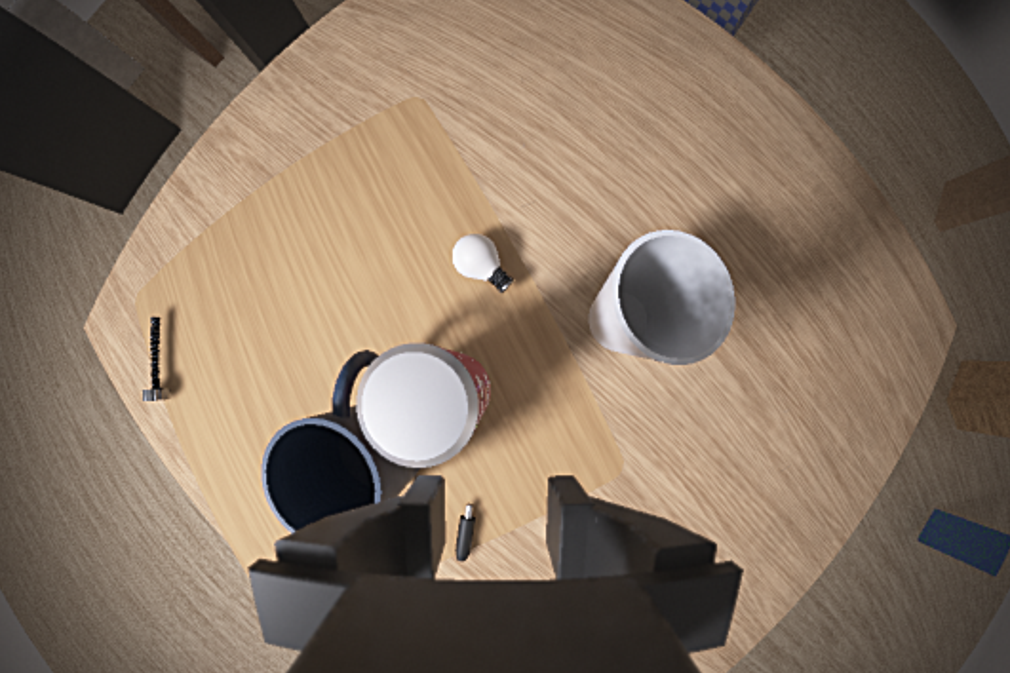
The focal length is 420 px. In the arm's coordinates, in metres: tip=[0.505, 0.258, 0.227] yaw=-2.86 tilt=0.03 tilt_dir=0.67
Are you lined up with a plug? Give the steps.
Plug: at (465, 533)
Going straight down, the gripper lands at: (502, 434)
Error right in the image ≈ -0.026 m
Error up in the image ≈ -0.074 m
Image right, in the arm's axes = (cos(yaw), sin(yaw)) = (cos(-2.86), sin(-2.86)) = (-0.961, -0.278)
Image up, in the arm's axes = (-sin(yaw), cos(yaw)) = (0.278, -0.961)
Move = error right × image right + error up × image up = -0.026 × (-0.961, -0.278) + (-0.074) × (0.278, -0.961) = (0.004, 0.078) m
Target = tip + move = (0.505, 0.258) + (0.004, 0.078) = (0.509, 0.336) m
Distance to move = √(0.004² + 0.078²) = 0.078 m
Lined up (within 0.02 m)? 0.078 ≥ 0.02, so no
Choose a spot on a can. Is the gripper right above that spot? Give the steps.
Can: at (421, 403)
Going straight down, the gripper lands at: (502, 434)
Error right in the image ≈ -0.031 m
Error up in the image ≈ 0.034 m
Image right, in the arm's axes = (cos(yaw), sin(yaw)) = (cos(-2.86), sin(-2.86)) = (-0.961, -0.278)
Image up, in the arm's axes = (-sin(yaw), cos(yaw)) = (0.278, -0.961)
Move = error right × image right + error up × image up = -0.031 × (-0.961, -0.278) + 0.034 × (0.278, -0.961) = (0.039, -0.024) m
Target = tip + move = (0.505, 0.258) + (0.039, -0.024) = (0.544, 0.234) m
Distance to move = √(0.039² + (-0.024)²) = 0.046 m
Lined up (within 0.02 m)? 0.046 ≥ 0.02, so no
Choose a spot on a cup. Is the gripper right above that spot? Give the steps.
Cup: at (664, 301)
Going straight down, the gripper lands at: (502, 434)
Error right in the image ≈ 0.109 m
Error up in the image ≈ 0.093 m
Image right, in the arm's axes = (cos(yaw), sin(yaw)) = (cos(-2.86), sin(-2.86)) = (-0.961, -0.278)
Image up, in the arm's axes = (-sin(yaw), cos(yaw)) = (0.278, -0.961)
Move = error right × image right + error up × image up = 0.109 × (-0.961, -0.278) + 0.093 × (0.278, -0.961) = (-0.079, -0.120) m
Target = tip + move = (0.505, 0.258) + (-0.079, -0.120) = (0.426, 0.138) m
Distance to move = √((-0.079)² + (-0.120)²) = 0.144 m
Lined up (within 0.02 m)? 0.144 ≥ 0.02, so no
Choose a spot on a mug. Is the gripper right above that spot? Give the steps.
Mug: at (328, 461)
Going straight down, the gripper lands at: (502, 434)
Error right in the image ≈ -0.124 m
Error up in the image ≈ -0.018 m
Image right, in the arm's axes = (cos(yaw), sin(yaw)) = (cos(-2.86), sin(-2.86)) = (-0.961, -0.278)
Image up, in the arm's axes = (-sin(yaw), cos(yaw)) = (0.278, -0.961)
Move = error right × image right + error up × image up = -0.124 × (-0.961, -0.278) + (-0.018) × (0.278, -0.961) = (0.114, 0.052) m
Target = tip + move = (0.505, 0.258) + (0.114, 0.052) = (0.619, 0.310) m
Distance to move = √(0.114² + 0.052²) = 0.125 m
Lined up (within 0.02 m)? 0.125 ≥ 0.02, so no
